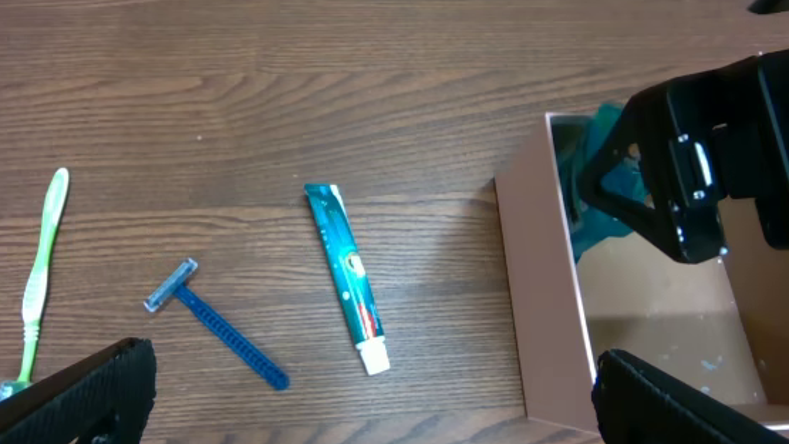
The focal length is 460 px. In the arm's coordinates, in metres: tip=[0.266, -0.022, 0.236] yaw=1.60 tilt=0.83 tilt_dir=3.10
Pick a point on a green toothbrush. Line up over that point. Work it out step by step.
Green toothbrush: at (37, 283)
Going straight down, the gripper lands at: (342, 376)
Offset right in the image ≈ -0.219 m
Offset up in the image ≈ 0.059 m
Image right, in the arm's axes = (cos(yaw), sin(yaw)) = (cos(1.60), sin(1.60)) = (-0.029, 1.000)
Image up, in the arm's axes = (-sin(yaw), cos(yaw)) = (-1.000, -0.029)
Move = offset right * image right + offset up * image up = -0.219 * (-0.029, 1.000) + 0.059 * (-1.000, -0.029) = (-0.053, -0.221) m
New position = tip + move = (0.266, -0.022) + (-0.053, -0.221) = (0.213, -0.243) m
Length of the move = sqrt((-0.053)^2 + (-0.221)^2) = 0.227 m
Lined up already (within 0.02 m)? 0.227 >= 0.02, so no
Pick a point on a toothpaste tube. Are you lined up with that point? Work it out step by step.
Toothpaste tube: at (350, 279)
Going straight down, the gripper lands at: (342, 376)
Offset right in the image ≈ 0.003 m
Offset up in the image ≈ 0.065 m
Image right, in the arm's axes = (cos(yaw), sin(yaw)) = (cos(1.60), sin(1.60)) = (-0.029, 1.000)
Image up, in the arm's axes = (-sin(yaw), cos(yaw)) = (-1.000, -0.029)
Move = offset right * image right + offset up * image up = 0.003 * (-0.029, 1.000) + 0.065 * (-1.000, -0.029) = (-0.065, 0.001) m
New position = tip + move = (0.266, -0.022) + (-0.065, 0.001) = (0.201, -0.021) m
Length of the move = sqrt((-0.065)^2 + 0.001^2) = 0.065 m
Lined up (within 0.02 m)? 0.065 >= 0.02, so no
